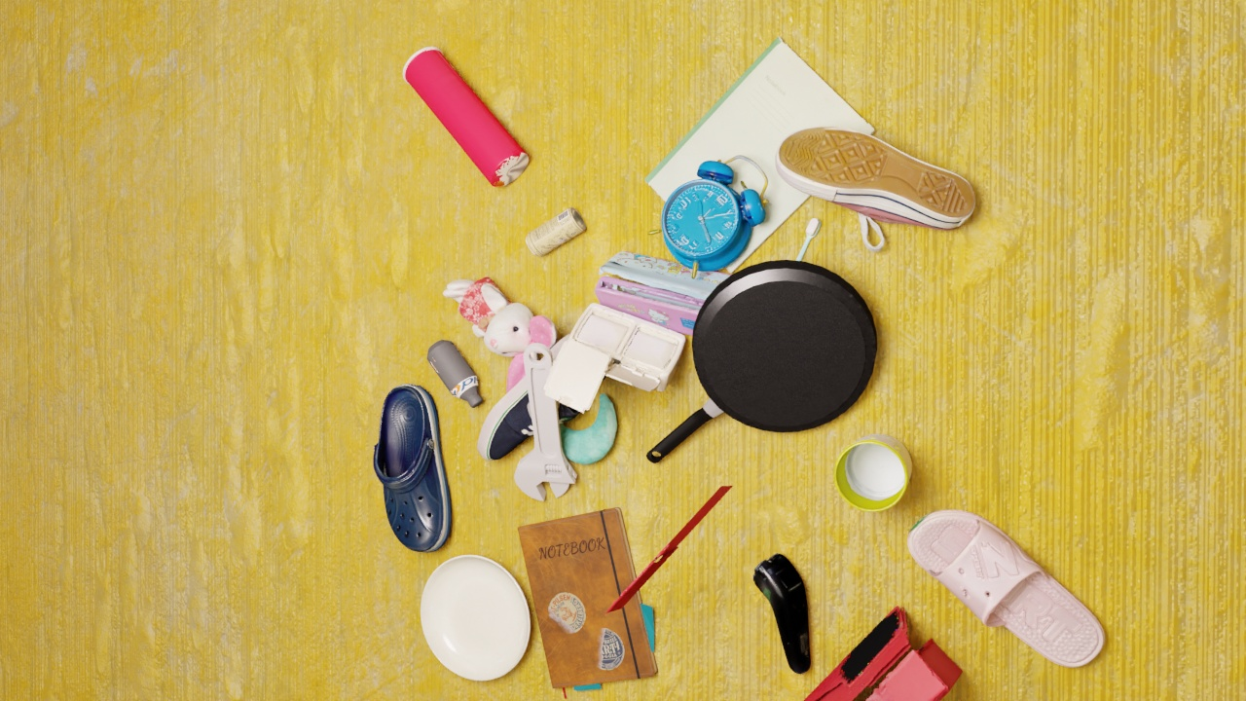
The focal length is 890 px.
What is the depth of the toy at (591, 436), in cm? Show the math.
Opposite edges: (600, 394), (600, 460)
True span parallel to the image plane: about 9.3 cm
Apparent span = 460 - 394 = 66 px
Distance from the camera = focal length * true span / apparent span = 890 * 9.3 / 66 = 125.4 cm
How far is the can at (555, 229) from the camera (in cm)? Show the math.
Opposite edges: (528, 249), (581, 216)
True span parallel to the image plane: about 8.7 cm
Apparent span = sqrt((581 - 528)^2 + (249 - 216)^2) = 62 px
Distance from the camera = focal length * true span / apparent span = 890 * 8.7 / 62 = 124.9 cm
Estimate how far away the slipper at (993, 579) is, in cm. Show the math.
Opposite edges: (924, 516), (1089, 662)
True span parallel to the image plane: about 25.5 cm
Apparent span = sqrt((1089 - 924)^2 + (662 - 516)^2) = 220 px
Distance from the camera = focal length * true span / apparent span = 890 * 25.5 / 220 = 103.2 cm
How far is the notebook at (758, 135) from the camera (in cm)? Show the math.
Opposite edges: (663, 201), (805, 61)
True span parallel to the image plane: about 25.9 cm
Apparent span = sqrt((805 - 663)^2 + (201 - 61)^2) = 199 px
Distance from the camera = focal length * true span / apparent span = 890 * 25.9 / 199 = 115.8 cm
